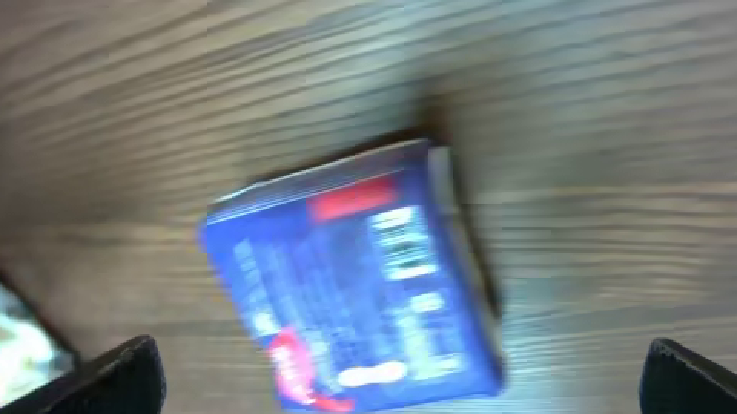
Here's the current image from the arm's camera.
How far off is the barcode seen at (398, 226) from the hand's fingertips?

0.133 metres

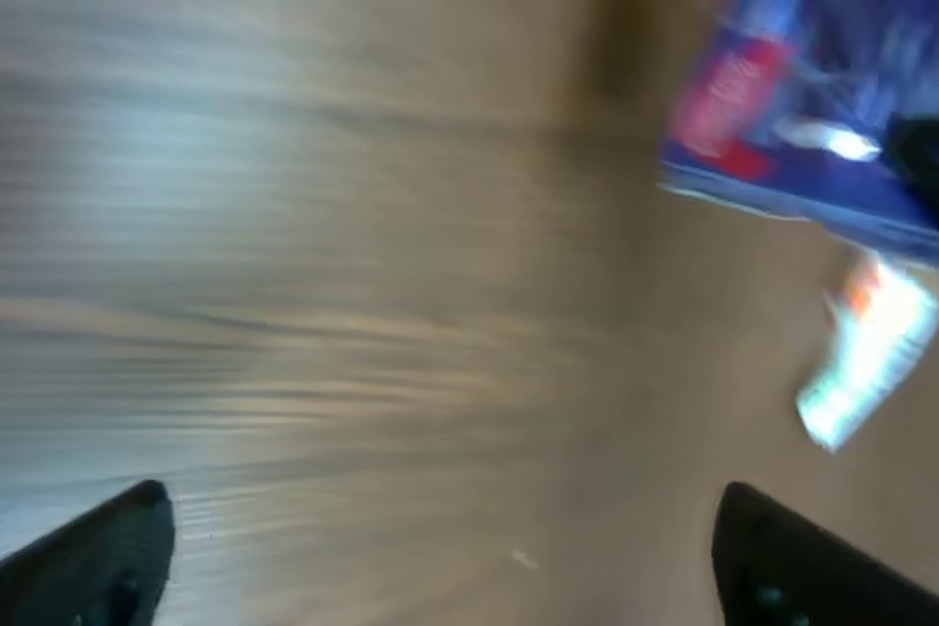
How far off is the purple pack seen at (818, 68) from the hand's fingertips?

0.223 metres

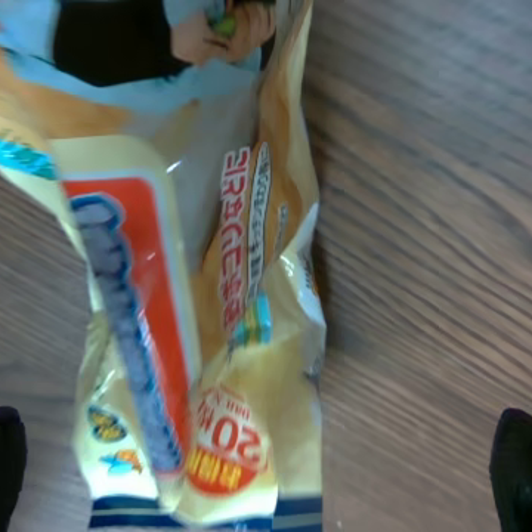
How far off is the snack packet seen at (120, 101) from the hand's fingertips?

0.068 metres

